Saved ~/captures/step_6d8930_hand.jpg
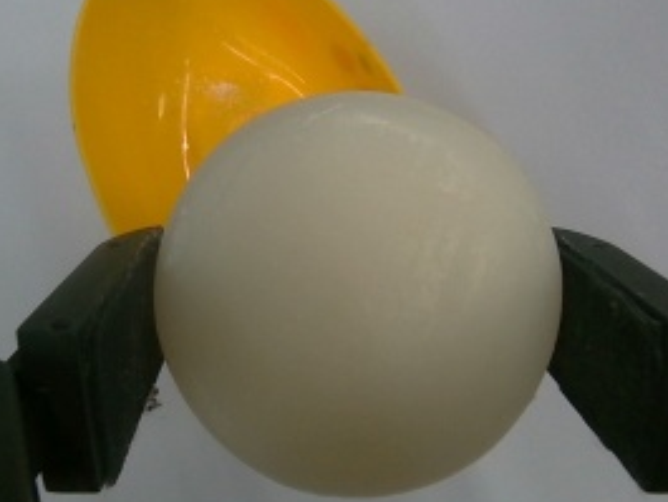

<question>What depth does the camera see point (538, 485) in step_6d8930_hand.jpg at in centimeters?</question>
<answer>17.4 centimeters.</answer>
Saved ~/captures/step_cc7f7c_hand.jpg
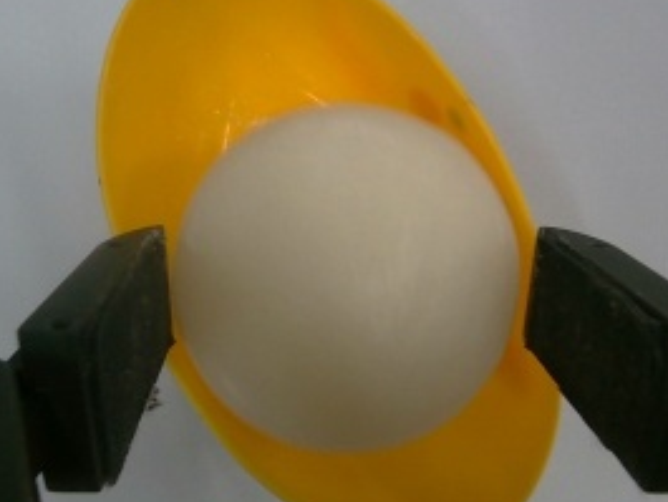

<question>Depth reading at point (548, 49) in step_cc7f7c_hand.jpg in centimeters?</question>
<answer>15.9 centimeters.</answer>
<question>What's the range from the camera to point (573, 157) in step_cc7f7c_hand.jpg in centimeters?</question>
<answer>15.8 centimeters.</answer>
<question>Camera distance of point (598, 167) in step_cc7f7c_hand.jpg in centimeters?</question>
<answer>15.8 centimeters.</answer>
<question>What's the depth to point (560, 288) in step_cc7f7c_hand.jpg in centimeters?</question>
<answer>8.9 centimeters.</answer>
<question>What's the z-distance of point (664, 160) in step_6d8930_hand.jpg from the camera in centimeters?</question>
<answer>17.7 centimeters.</answer>
